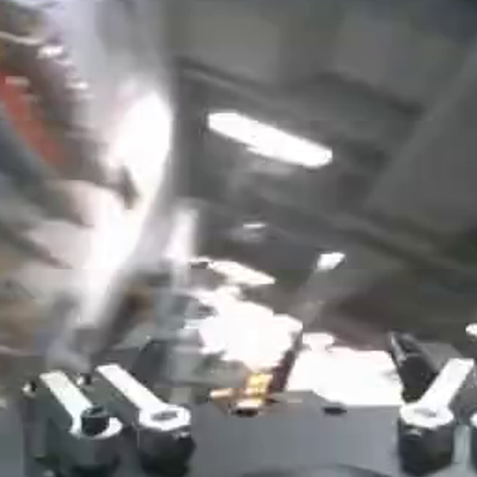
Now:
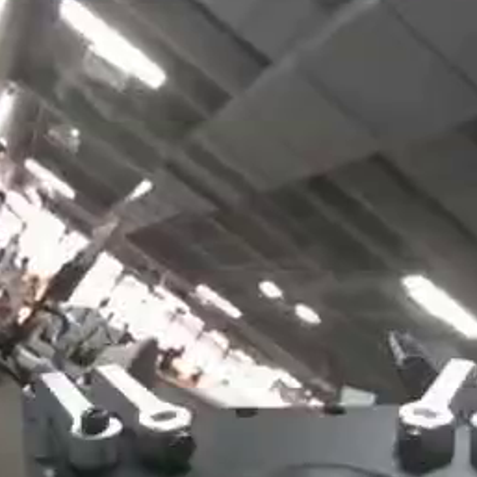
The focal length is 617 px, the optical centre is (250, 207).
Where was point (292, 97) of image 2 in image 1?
[456, 138]
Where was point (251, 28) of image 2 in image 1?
[395, 85]
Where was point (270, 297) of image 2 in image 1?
out of view
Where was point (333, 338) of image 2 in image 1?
out of view
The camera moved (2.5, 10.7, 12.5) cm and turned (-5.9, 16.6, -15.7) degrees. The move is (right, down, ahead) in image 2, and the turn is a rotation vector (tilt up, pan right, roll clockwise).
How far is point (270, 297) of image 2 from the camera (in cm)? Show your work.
Match in image 1: out of view, so can't triangulate
Depth by eye ≈ 981.0 cm
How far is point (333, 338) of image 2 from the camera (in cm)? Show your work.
Match in image 1: out of view, so can't triangulate
Depth by eye ≈ 939.2 cm
